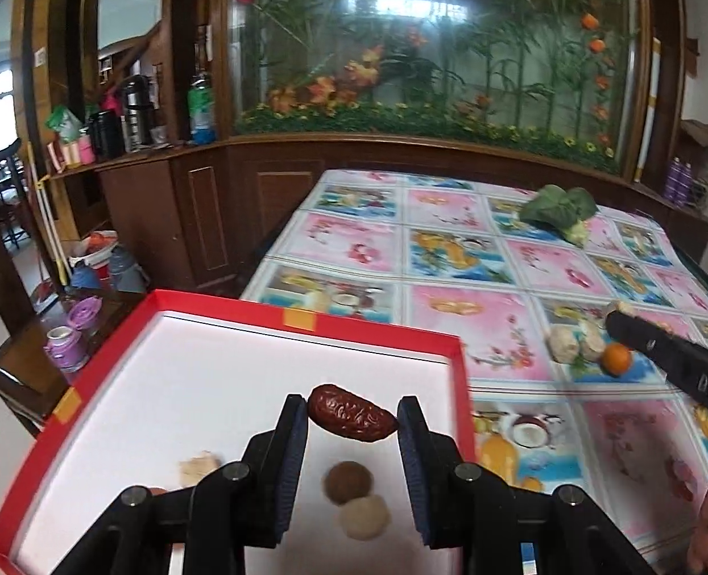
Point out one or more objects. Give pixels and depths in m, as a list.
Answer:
- tablecloth (470, 271): 0.392 m
- cabinets (219, 203): 1.403 m
- date (351, 422): 0.109 m

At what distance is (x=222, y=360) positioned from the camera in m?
0.246

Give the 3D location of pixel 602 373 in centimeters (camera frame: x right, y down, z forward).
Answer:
(23.0, 7.4, 25.7)

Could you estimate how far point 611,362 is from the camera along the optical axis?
246 mm

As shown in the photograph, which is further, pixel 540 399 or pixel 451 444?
pixel 540 399

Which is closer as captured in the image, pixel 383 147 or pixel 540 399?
pixel 540 399

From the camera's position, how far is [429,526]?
6.1cm

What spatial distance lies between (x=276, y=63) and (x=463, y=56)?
732 millimetres

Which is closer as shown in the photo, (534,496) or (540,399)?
(534,496)

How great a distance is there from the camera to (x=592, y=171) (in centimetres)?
118.3

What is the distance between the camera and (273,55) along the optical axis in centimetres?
115.5

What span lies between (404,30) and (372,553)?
1.452 metres

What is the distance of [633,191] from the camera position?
1145mm

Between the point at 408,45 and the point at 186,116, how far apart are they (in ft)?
3.077

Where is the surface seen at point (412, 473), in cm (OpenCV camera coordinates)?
(1.5, 4.9, 8.2)

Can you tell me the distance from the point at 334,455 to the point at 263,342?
4.40 inches

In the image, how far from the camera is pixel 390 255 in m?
0.418

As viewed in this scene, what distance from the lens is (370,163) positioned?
50.36 inches
